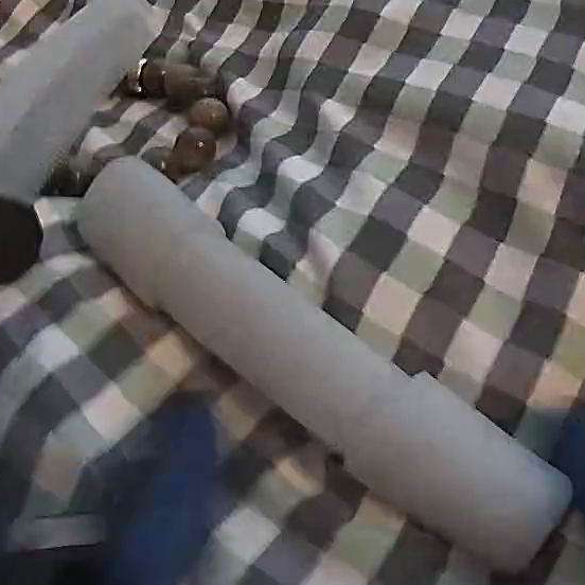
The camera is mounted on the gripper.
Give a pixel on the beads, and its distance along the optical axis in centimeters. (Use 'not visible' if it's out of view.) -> (198, 114), 18 cm
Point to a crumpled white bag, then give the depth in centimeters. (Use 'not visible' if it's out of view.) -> not visible
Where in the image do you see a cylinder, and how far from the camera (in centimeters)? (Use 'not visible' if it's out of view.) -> (307, 341), 11 cm
